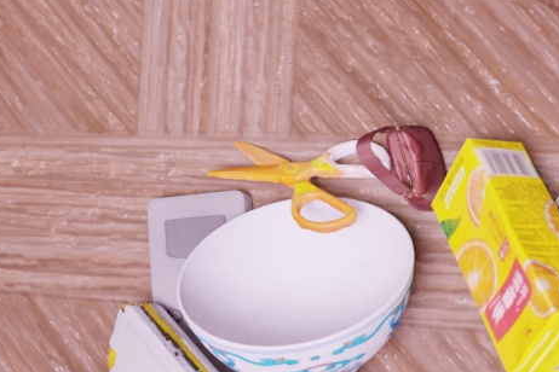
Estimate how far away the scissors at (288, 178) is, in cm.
71.9
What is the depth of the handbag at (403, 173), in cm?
65.0
